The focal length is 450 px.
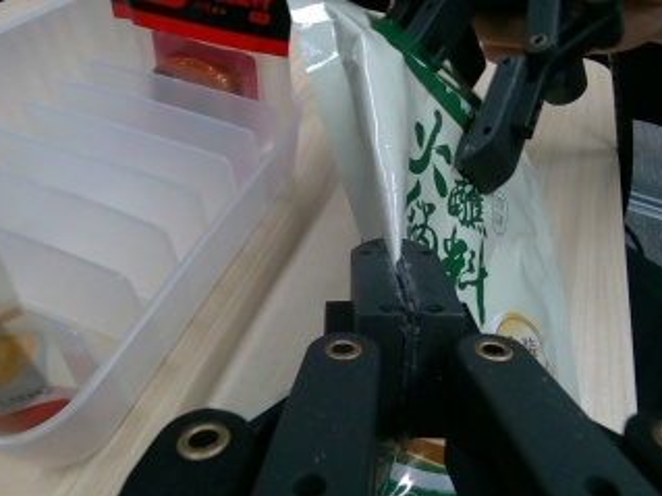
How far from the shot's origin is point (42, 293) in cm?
20.1

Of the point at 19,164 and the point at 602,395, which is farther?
the point at 19,164

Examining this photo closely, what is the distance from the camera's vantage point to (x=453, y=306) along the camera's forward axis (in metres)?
0.08

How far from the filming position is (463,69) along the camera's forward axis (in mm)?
205

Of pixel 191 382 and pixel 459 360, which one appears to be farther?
pixel 191 382

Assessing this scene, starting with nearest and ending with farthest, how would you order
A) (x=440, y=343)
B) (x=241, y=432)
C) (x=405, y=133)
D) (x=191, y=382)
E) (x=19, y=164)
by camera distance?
(x=241, y=432), (x=440, y=343), (x=405, y=133), (x=191, y=382), (x=19, y=164)

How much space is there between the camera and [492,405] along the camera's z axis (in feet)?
0.20

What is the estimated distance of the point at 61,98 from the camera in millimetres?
270

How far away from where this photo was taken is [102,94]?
259mm

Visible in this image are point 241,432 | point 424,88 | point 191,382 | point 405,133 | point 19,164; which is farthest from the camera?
point 19,164

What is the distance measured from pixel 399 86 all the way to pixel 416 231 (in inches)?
1.46

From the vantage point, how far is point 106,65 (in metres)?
0.28

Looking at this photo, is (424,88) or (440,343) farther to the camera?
(424,88)

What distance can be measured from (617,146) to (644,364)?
171mm

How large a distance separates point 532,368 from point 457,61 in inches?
6.81

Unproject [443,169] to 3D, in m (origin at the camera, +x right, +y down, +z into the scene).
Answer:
(0.033, -0.023, 0.132)

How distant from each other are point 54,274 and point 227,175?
0.09 m

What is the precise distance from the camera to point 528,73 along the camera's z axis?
143 mm

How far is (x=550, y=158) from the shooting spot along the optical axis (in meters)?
0.33

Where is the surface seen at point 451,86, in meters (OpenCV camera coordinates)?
(0.041, -0.055, 0.151)

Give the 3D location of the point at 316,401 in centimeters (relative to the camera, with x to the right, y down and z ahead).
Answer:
(-0.2, 2.1, 6.1)

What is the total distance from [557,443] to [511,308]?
0.09 meters

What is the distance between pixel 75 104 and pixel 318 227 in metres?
0.16
